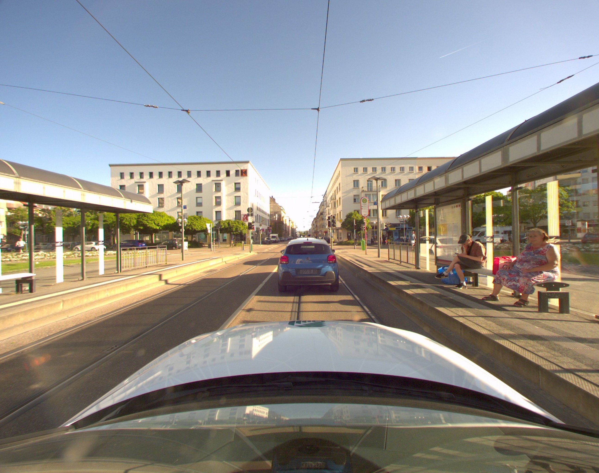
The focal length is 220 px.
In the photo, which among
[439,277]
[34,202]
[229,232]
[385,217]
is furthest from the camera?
[385,217]

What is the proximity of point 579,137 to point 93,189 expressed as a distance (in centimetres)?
952

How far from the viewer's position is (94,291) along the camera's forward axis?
17.4ft

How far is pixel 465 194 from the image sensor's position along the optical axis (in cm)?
579

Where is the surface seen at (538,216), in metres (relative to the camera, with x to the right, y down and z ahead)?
(54.81, -4.24, 52.36)

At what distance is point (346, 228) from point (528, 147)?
37.7 metres

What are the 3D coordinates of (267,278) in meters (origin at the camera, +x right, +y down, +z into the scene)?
(-1.32, 1.56, 8.11)

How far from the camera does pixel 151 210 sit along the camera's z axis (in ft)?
27.6

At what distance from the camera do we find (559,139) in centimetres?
250

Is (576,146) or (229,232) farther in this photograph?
(229,232)

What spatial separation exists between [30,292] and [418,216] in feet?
37.7

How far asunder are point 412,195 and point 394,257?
5.28 meters

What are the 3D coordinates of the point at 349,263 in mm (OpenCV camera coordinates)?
(2207, 1361, 10882)

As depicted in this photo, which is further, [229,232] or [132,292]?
[229,232]

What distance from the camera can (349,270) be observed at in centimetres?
953

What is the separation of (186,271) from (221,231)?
32.0m

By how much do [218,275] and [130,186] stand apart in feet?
176

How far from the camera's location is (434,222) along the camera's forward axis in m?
7.00

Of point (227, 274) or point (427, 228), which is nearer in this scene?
point (427, 228)

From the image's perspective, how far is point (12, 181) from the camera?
14.4 ft

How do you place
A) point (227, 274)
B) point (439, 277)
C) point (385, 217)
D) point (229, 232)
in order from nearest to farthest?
point (439, 277)
point (227, 274)
point (229, 232)
point (385, 217)

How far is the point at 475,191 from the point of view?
5576 mm

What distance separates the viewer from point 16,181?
4461mm
